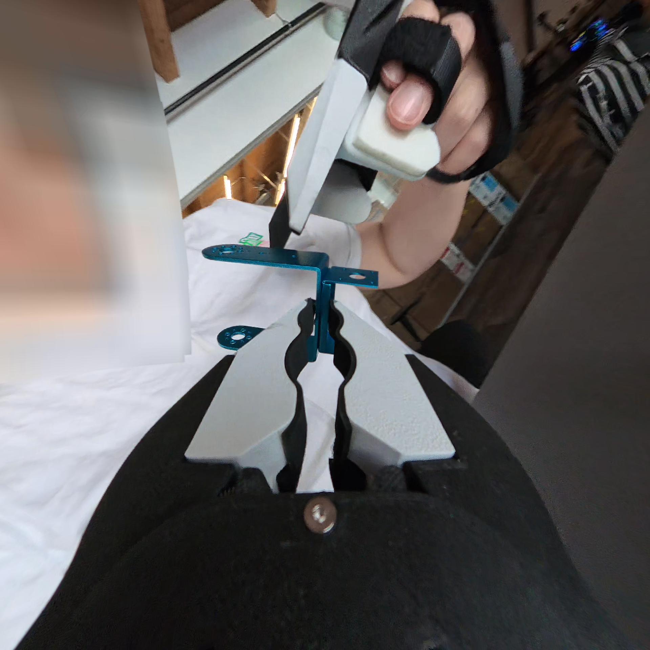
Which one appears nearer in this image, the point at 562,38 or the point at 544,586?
the point at 544,586

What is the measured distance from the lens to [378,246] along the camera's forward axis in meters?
0.350

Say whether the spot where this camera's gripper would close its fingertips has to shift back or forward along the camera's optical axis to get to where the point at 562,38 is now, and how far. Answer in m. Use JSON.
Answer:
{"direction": "forward", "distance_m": 4.785}

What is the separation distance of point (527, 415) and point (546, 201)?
11.704 feet

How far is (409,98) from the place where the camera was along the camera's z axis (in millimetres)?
111

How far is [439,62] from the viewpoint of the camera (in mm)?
107

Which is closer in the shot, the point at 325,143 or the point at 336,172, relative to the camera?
the point at 325,143

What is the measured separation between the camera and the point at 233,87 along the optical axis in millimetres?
2322

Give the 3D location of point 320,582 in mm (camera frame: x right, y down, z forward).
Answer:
(-1, 40, 42)

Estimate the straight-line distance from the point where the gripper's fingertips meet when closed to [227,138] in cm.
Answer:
270.9

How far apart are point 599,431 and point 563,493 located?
4.0cm

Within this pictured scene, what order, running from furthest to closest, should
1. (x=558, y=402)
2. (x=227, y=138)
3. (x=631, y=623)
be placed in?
(x=227, y=138) → (x=558, y=402) → (x=631, y=623)

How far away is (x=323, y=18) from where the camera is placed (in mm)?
2686

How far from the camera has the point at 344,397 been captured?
0.258 ft

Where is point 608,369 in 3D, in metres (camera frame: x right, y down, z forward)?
(0.174, 0.027, 0.167)

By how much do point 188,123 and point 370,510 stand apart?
2895 mm

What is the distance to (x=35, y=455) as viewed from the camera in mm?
214

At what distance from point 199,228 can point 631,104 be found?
156.1cm

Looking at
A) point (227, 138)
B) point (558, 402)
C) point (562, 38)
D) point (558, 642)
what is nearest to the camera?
point (558, 642)

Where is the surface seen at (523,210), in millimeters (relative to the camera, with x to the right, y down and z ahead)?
(2217, -1274, 3040)

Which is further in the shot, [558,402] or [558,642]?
[558,402]

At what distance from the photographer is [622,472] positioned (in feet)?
0.427

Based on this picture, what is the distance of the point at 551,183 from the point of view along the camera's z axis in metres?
2.951

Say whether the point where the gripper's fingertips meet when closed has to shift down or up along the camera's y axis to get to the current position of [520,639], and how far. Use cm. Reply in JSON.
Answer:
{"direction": "down", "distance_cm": 5.6}

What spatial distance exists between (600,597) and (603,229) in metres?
0.291

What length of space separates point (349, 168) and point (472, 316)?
251.1 centimetres

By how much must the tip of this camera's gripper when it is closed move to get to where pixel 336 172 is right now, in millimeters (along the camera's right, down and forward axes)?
(9, -88, 29)
